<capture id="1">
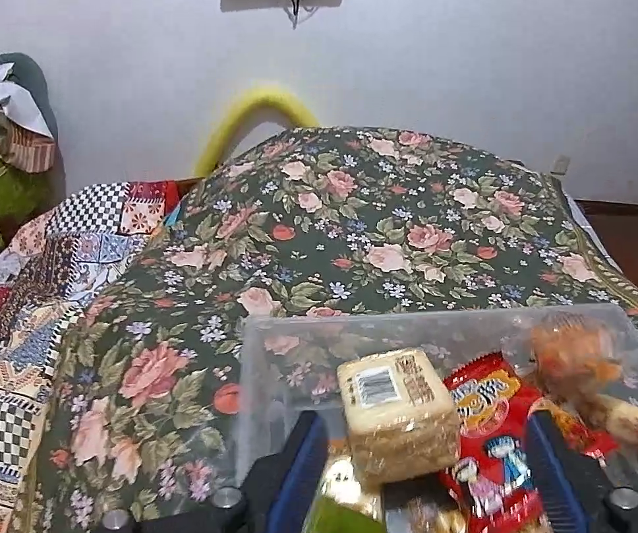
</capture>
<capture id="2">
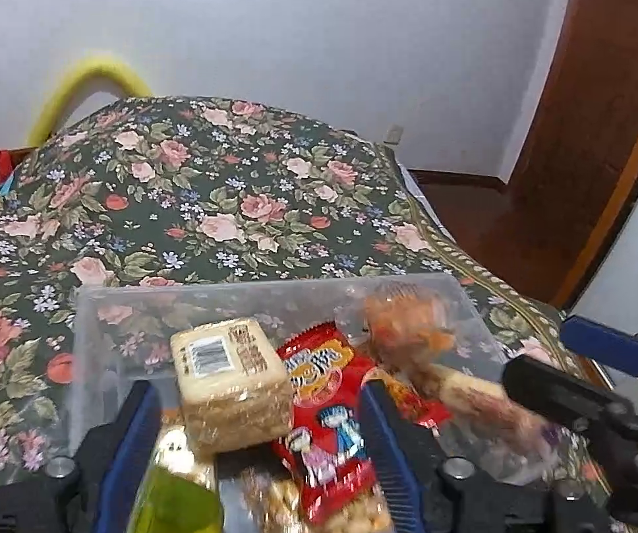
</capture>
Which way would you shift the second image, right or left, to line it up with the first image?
right
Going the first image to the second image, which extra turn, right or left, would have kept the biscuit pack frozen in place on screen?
left
